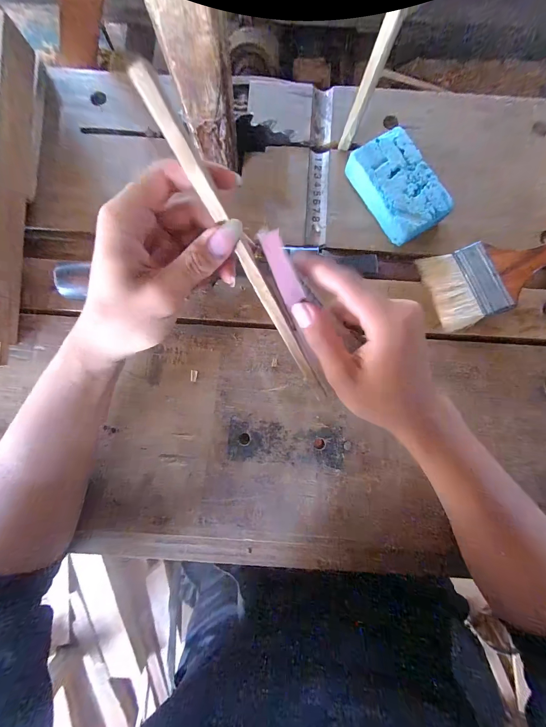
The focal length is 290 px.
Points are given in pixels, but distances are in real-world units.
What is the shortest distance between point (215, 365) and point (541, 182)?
0.405m

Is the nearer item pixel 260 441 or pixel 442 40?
pixel 260 441

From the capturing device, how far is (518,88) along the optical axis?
0.462 metres

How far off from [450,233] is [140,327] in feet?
1.016

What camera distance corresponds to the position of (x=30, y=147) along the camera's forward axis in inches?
11.65

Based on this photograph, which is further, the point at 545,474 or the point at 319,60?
the point at 319,60

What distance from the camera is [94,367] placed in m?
0.198

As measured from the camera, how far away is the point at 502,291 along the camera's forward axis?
27.5cm

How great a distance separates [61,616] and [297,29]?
176.2 cm

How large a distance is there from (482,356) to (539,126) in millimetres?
276

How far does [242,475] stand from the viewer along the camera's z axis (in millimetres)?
274

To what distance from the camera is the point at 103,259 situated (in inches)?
6.77

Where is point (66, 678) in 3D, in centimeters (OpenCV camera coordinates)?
(-73.5, 112.3, 102.5)

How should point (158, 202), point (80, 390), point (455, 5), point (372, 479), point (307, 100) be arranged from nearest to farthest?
point (158, 202) < point (80, 390) < point (372, 479) < point (307, 100) < point (455, 5)

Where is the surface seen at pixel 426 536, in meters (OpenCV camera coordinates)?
(0.138, 0.157, 0.260)

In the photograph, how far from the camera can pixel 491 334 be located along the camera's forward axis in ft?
0.933

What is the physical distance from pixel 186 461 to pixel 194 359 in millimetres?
98

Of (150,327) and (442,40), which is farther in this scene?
(442,40)

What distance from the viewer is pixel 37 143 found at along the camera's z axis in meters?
0.306

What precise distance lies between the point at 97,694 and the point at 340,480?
1436 millimetres

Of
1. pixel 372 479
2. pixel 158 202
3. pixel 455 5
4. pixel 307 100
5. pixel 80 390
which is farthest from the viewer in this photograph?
pixel 455 5

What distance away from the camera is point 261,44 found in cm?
43.3

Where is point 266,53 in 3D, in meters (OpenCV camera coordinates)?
(-0.011, -0.466, 0.440)
